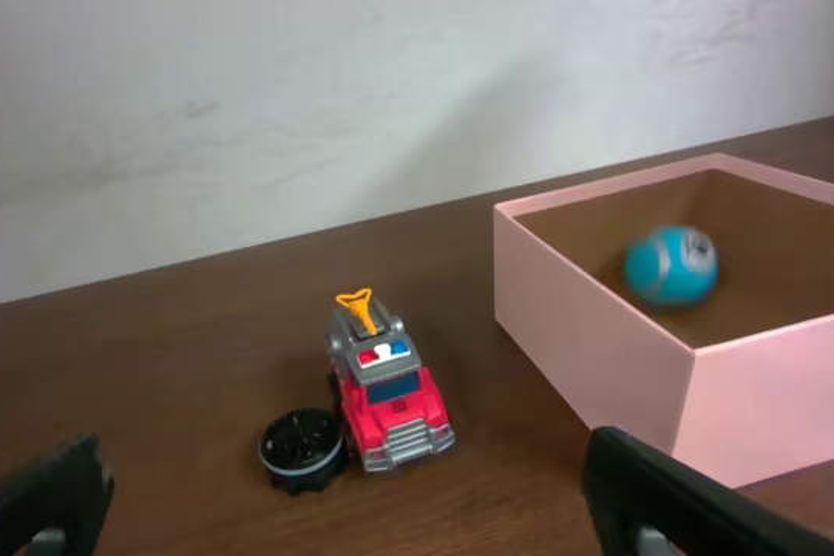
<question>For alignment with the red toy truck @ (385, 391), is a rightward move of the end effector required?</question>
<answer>yes</answer>
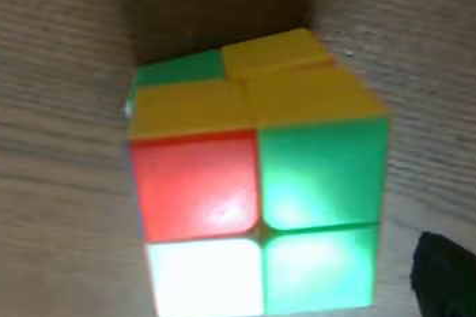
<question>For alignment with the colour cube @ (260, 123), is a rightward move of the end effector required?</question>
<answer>yes</answer>
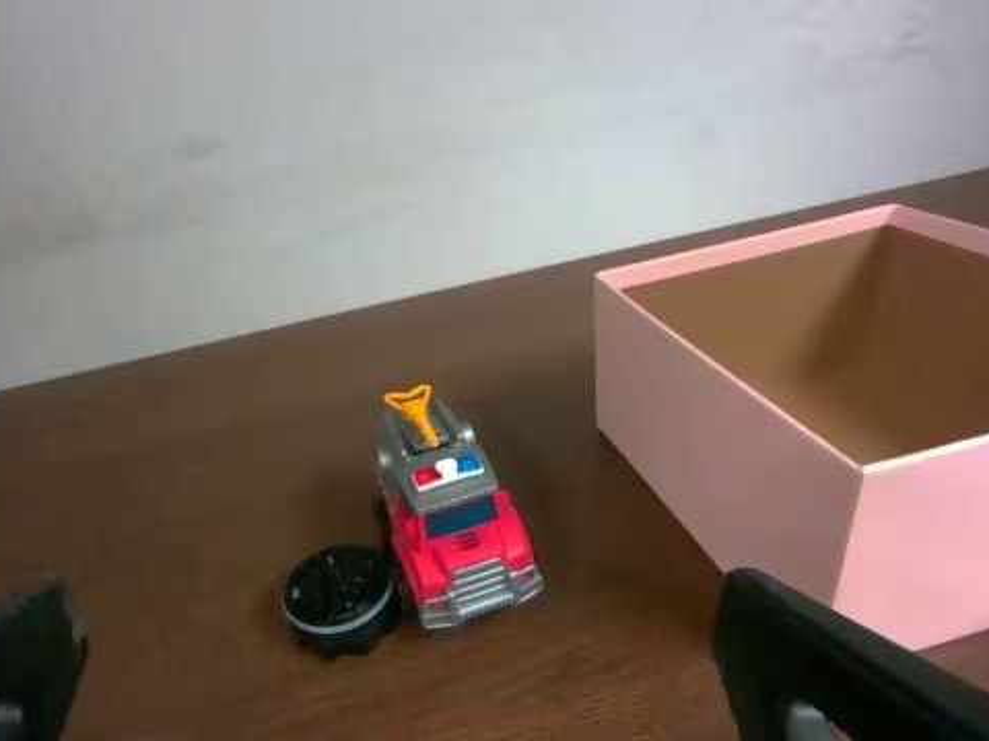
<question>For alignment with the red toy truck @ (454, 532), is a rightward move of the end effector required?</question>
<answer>yes</answer>
